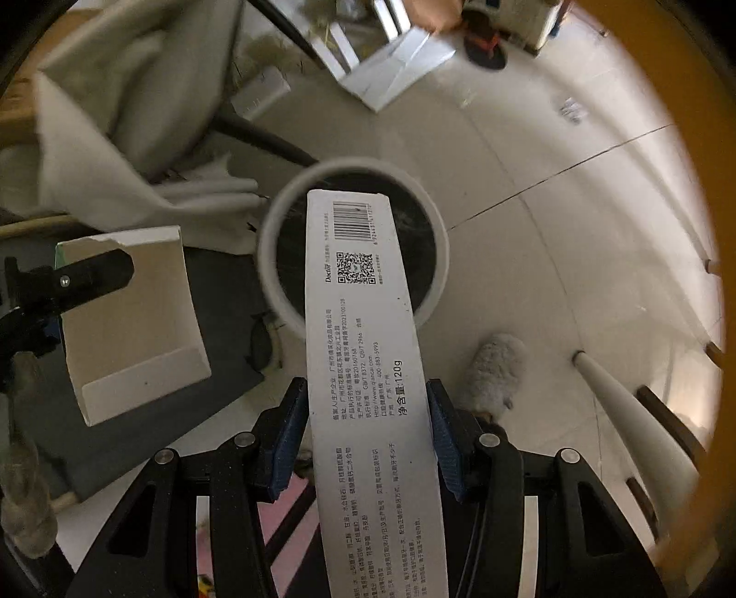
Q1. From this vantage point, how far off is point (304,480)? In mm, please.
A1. ~681 millimeters.

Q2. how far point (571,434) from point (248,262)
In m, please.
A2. ~0.944 meters.

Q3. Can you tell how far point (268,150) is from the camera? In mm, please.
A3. ~370 millimeters.

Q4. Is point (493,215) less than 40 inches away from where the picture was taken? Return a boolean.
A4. True

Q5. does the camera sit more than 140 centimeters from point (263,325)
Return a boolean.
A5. False

